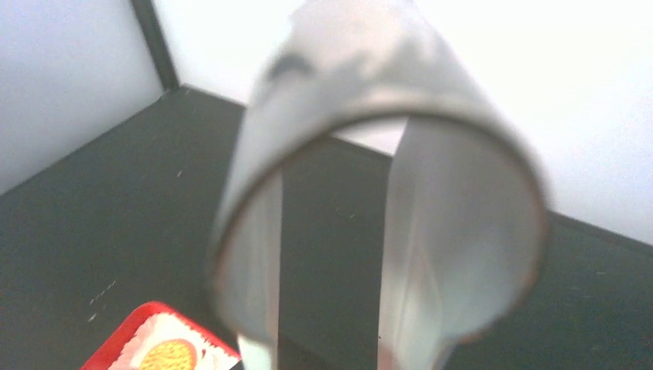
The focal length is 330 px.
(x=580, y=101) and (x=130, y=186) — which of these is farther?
(x=130, y=186)

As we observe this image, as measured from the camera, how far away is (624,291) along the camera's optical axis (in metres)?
0.374

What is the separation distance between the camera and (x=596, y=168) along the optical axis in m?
0.408

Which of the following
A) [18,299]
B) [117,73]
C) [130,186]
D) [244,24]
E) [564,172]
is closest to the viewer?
[18,299]

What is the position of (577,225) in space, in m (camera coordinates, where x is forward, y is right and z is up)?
(0.448, 0.347, -0.054)

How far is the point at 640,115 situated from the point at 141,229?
598mm

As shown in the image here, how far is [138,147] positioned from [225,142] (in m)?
0.144

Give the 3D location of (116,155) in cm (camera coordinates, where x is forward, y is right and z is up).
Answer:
(54.0, -33.6, 5.0)

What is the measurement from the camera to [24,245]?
420 mm

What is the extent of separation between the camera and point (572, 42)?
0.342m

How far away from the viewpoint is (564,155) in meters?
0.416

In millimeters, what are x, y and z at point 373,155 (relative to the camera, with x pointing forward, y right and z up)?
(538, 83, 49)

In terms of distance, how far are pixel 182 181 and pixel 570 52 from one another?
20.20 inches

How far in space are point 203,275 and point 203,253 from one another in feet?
0.104

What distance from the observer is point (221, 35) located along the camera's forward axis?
22.86 inches

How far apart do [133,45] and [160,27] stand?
62 millimetres

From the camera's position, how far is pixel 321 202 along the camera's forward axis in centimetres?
46.8

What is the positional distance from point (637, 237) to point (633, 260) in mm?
56

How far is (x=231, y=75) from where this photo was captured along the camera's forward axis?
633 mm

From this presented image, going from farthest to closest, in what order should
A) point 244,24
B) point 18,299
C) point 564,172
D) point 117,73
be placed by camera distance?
point 117,73 → point 244,24 → point 564,172 → point 18,299

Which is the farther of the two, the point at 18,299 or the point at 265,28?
the point at 265,28

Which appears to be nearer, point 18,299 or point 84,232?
point 18,299

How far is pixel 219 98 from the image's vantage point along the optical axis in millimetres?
662
